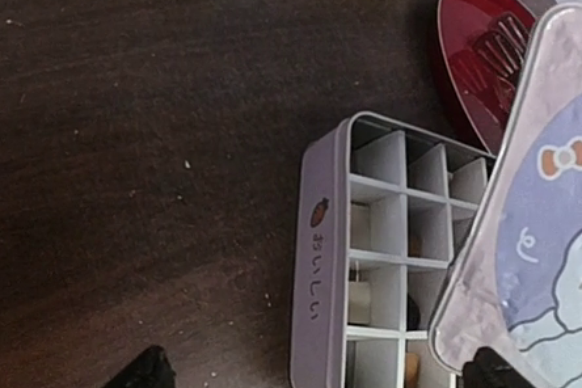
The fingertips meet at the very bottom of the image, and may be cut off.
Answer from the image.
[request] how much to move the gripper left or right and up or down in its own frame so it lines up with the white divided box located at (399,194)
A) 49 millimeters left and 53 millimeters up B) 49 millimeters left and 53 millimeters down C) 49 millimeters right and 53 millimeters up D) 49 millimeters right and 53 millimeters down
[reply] D)
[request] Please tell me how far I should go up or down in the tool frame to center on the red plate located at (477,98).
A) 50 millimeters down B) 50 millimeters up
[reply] A)
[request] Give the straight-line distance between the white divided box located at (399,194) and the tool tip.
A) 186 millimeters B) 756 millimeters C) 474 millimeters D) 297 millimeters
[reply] A)
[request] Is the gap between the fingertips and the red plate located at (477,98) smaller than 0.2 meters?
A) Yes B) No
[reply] B)
